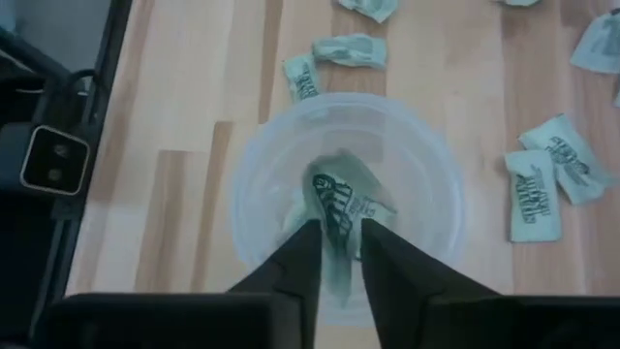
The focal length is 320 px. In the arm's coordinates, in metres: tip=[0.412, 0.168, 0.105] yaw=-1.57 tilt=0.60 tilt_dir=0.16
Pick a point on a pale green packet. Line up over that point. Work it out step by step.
Pale green packet: at (535, 219)
Spot straight below the gripper: (342, 233)
Offset right in the picture ≈ 0.132 m
Offset up in the picture ≈ 0.013 m
Picture right, in the arm's axes = (cos(yaw), sin(yaw)) = (cos(-1.57), sin(-1.57)) = (0.001, -1.000)
Picture up, in the arm's axes = (-sin(yaw), cos(yaw)) = (1.000, 0.001)
Move = offset right × picture right + offset up × picture up = 0.132 × (0.001, -1.000) + 0.013 × (1.000, 0.001) = (0.013, -0.132) m
Target = tip + move = (0.412, 0.168) + (0.013, -0.132) = (0.425, 0.036) m
Distance to move = √(0.013² + (-0.132)²) = 0.133 m
Lined up already (within 0.02 m)? 0.133 ≥ 0.02, so no
